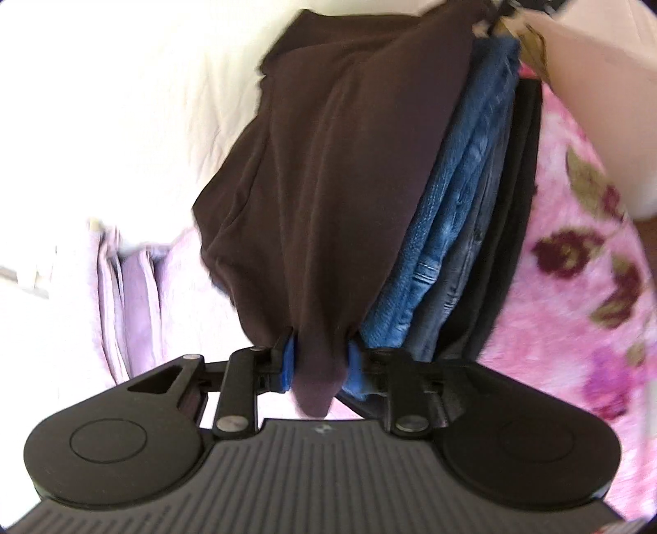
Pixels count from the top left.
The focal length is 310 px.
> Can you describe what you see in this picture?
A black gripper holds a dark brown garment beside folded denim and black clothes, with a pink floral fabric on the right and white and lilac fabric on the left.
> How far off is pixel (100,179) from whoever took this picture?
19.3 inches.
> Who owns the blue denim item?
I can't tell from the photo.
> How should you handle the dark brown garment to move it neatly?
Keep a firm grip on the fabric and lift it slowly so the clothes beside it aren't dragged along.
